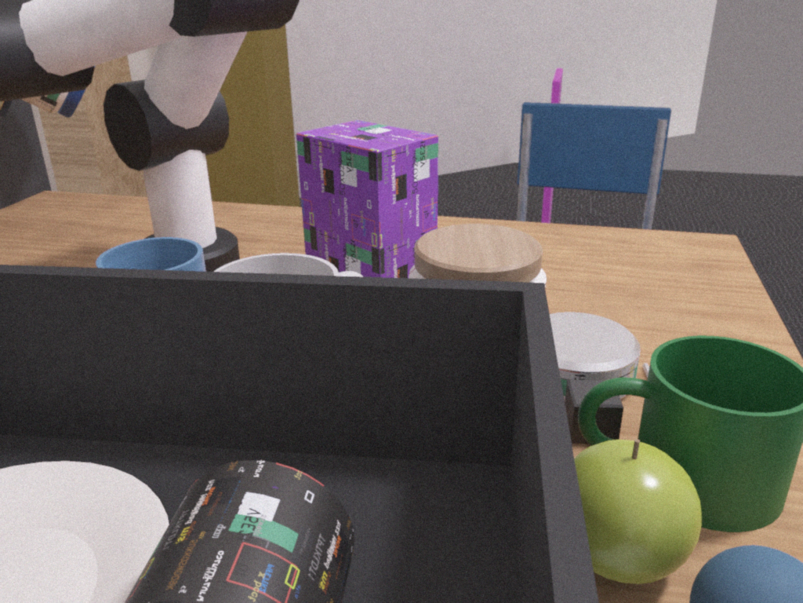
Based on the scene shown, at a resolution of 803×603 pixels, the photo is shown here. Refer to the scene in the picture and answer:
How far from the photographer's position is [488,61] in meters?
4.351

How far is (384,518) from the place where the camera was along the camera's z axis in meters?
0.385

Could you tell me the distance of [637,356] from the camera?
1.592 feet

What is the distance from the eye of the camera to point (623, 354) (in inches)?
18.87

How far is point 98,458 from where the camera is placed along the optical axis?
0.436 meters

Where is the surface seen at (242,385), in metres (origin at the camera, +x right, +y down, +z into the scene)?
(-0.096, 0.051, 0.420)

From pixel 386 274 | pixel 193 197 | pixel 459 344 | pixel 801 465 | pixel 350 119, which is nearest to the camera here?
pixel 459 344

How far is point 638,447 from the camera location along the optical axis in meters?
0.331

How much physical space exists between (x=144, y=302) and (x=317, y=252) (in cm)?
18.0

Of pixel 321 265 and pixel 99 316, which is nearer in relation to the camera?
pixel 99 316

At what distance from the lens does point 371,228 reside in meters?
0.504

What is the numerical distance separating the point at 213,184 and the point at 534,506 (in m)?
3.226

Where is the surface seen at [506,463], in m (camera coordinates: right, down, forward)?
(0.064, 0.098, 0.423)

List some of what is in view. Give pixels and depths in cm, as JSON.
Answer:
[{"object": "mug", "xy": [713, 438], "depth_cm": 35.7}]

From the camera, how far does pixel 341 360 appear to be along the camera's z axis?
0.405 meters

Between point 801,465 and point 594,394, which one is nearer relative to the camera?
point 594,394

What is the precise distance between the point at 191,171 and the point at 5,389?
0.886ft

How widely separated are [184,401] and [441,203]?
11.806ft
